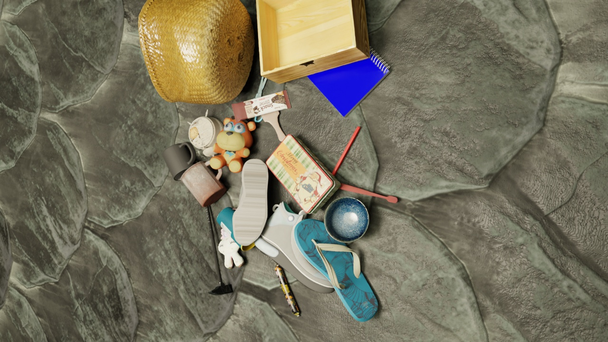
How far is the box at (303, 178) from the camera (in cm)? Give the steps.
Opposite edges: (277, 147), (326, 201)
Physical span across the view: about 19.3 cm
Span in the image = sqrt((326 - 277)^2 + (201 - 147)^2) = 73 px
Focal length: about 440 px
Distance = focal length * physical span / span in the image = 440 * 19.3 / 73 = 116.3 cm
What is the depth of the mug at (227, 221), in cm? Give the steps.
Opposite edges: (222, 209), (246, 250)
Physical span across the view: about 13.4 cm
Span in the image = sqrt((246 - 222)^2 + (250 - 209)^2) = 48 px
Distance = focal length * physical span / span in the image = 440 * 13.4 / 48 = 122.8 cm
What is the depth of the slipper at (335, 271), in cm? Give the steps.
Opposite edges: (299, 221), (374, 315)
Physical span across the view: about 29.9 cm
Span in the image = sqrt((374 - 299)^2 + (315 - 221)^2) = 120 px
Distance = focal length * physical span / span in the image = 440 * 29.9 / 120 = 109.6 cm
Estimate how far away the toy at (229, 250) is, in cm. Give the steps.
Opposite edges: (222, 227), (238, 267)
Physical span across the view: about 12.2 cm
Span in the image = sqrt((238 - 222)^2 + (267 - 227)^2) = 43 px
Distance = focal length * physical span / span in the image = 440 * 12.2 / 43 = 124.8 cm
